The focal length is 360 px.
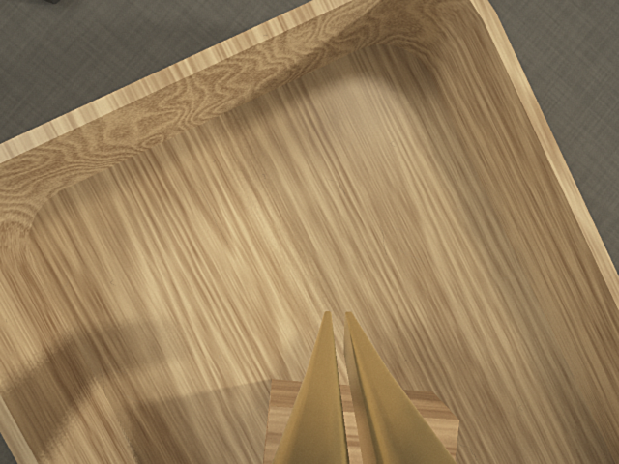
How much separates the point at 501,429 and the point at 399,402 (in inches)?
4.72

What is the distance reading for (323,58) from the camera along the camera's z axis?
5.77 inches

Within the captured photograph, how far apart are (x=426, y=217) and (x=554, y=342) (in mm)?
82

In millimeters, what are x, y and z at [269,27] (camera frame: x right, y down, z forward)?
(-12, -63, 111)

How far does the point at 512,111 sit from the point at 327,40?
6.9 centimetres

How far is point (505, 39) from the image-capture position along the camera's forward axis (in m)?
0.117

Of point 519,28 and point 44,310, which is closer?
point 44,310

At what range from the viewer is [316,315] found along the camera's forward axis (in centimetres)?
15.5

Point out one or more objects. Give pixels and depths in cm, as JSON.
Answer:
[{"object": "tray", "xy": [294, 217], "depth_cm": 15.4}]

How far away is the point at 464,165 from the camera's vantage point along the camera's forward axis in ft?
0.524

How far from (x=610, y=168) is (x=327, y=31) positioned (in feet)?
0.477

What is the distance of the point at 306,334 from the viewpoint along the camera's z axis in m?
0.155

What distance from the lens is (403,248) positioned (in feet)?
0.518

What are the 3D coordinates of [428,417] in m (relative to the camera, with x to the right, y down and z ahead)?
(0.045, 0.069, 0.136)

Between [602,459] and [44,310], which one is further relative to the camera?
[602,459]

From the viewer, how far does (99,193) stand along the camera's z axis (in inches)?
5.83

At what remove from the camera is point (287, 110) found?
0.504 ft
